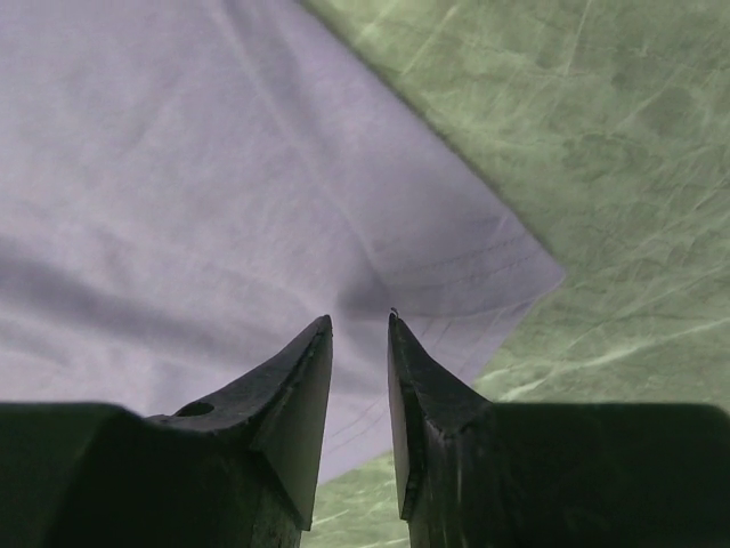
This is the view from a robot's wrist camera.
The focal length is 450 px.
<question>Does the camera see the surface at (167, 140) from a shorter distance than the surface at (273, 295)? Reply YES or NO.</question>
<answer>YES</answer>
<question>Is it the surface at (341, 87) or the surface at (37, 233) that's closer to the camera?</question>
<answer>surface at (341, 87)</answer>
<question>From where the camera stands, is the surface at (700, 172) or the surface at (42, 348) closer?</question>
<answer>surface at (700, 172)</answer>
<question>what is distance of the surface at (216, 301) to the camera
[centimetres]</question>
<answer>16.2</answer>
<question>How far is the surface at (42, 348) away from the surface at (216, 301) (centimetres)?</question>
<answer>8.3</answer>
